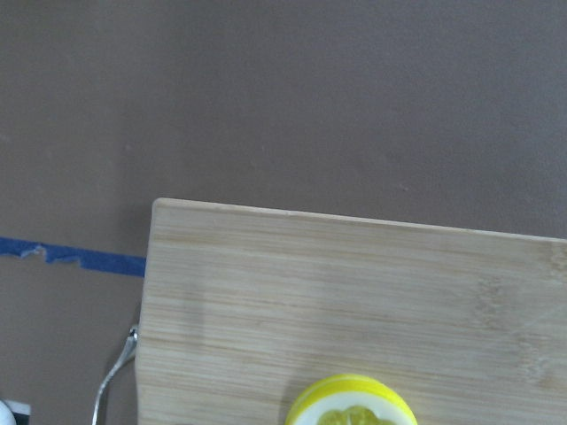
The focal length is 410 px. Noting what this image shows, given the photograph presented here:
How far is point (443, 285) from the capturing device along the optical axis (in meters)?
0.186

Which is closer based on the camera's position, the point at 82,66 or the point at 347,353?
the point at 347,353

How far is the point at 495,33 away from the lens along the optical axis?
0.199 m

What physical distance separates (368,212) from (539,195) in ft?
0.269

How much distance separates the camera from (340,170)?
0.206 meters

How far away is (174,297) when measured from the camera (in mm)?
195

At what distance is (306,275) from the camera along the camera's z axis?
0.190 meters

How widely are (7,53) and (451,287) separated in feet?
0.846

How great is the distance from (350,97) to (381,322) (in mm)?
110

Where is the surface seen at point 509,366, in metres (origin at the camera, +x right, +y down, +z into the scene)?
(0.103, 0.071, 0.186)

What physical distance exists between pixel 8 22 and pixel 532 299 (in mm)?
299

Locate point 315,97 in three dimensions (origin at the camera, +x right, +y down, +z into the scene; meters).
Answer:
(0.016, -0.057, 0.207)

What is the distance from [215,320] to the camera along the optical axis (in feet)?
0.635

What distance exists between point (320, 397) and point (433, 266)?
7.7cm

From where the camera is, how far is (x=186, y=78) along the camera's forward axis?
21.3 centimetres

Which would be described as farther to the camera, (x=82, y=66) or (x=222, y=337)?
(x=82, y=66)

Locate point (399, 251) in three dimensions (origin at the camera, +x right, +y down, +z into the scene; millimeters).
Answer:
(52, 18, 186)

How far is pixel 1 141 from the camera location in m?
0.221

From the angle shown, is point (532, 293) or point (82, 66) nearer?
point (532, 293)

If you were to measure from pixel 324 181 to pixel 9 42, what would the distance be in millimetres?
186

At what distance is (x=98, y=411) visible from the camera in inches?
8.49
